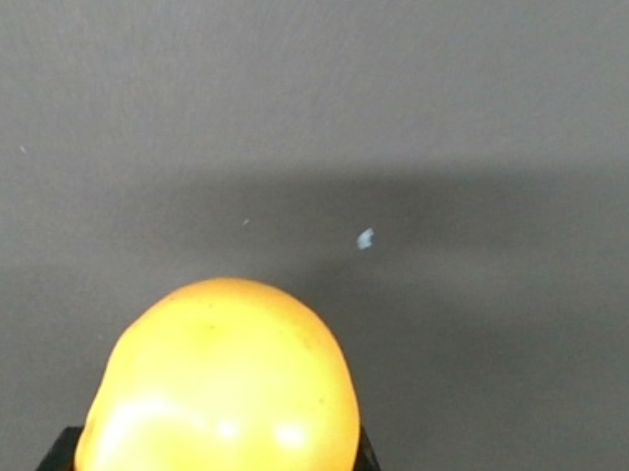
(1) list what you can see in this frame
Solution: A glossy yellow-orange rounded object, dark gripper tips beside it, and a grey surface with a few small pale flecks.
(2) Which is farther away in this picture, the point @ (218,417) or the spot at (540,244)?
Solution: The spot at (540,244)
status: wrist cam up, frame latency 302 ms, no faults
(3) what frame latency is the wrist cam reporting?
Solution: 302 ms
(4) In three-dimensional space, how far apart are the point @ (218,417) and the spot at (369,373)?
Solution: 14.0 cm
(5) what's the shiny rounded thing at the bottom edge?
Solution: Looks like a smooth yellow-orange fruit, but I can't tell which kind.
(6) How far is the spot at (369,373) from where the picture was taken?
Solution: 24.7 cm
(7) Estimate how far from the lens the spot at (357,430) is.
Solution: 13.2 cm
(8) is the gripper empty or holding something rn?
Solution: holding something
